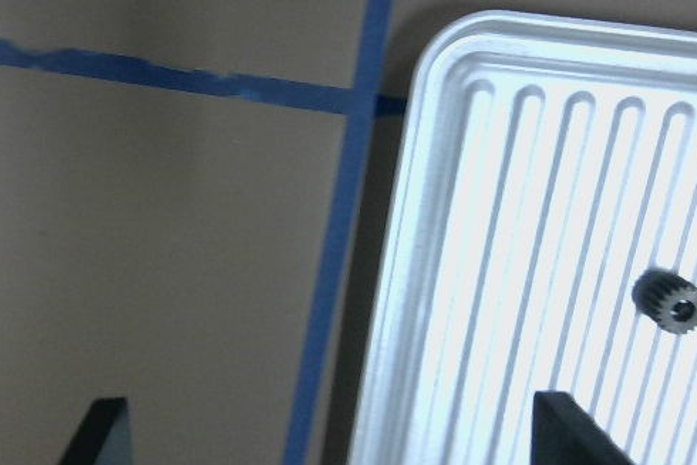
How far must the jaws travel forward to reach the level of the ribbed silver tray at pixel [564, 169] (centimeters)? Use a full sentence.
In the pointing direction, the distance still to close between the jaws and the ribbed silver tray at pixel [564, 169] is 10.5 centimeters.
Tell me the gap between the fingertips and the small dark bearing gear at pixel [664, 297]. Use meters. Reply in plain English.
Straight-line range from the fingertips to the small dark bearing gear at pixel [664, 297]: 0.173 meters.
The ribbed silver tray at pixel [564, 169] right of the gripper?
yep
